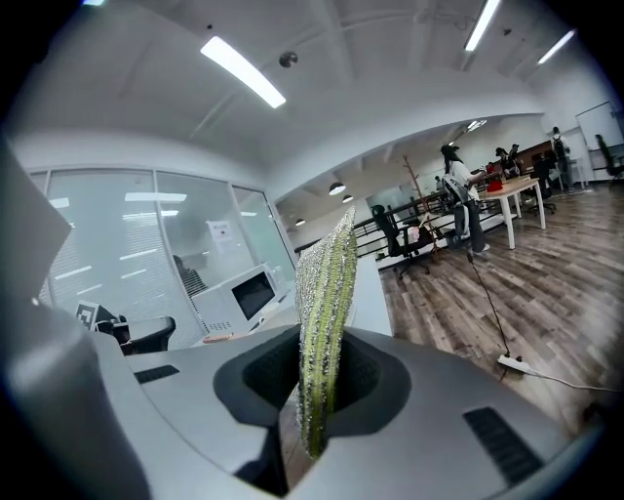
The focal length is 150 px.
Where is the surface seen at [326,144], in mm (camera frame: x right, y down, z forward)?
(176, -1933, 2356)

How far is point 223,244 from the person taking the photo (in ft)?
5.144

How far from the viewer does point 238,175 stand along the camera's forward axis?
82.08 inches

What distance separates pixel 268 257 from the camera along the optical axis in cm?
225.3

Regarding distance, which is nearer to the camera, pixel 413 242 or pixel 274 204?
pixel 413 242

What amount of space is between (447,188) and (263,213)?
2.861m

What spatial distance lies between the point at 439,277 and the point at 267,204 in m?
2.975

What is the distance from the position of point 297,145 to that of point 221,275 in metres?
2.617

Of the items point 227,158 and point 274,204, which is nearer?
point 227,158

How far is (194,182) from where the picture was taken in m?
1.342

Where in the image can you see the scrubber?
(327, 292)

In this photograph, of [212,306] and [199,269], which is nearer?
[212,306]

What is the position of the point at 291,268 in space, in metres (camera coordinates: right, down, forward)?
(-0.483, 0.342, 2.770)

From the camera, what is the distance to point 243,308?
590 millimetres

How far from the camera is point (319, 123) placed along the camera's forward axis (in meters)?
2.285

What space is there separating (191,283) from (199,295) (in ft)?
2.617

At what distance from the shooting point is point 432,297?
1263mm

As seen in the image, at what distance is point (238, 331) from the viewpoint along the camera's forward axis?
55.3 cm
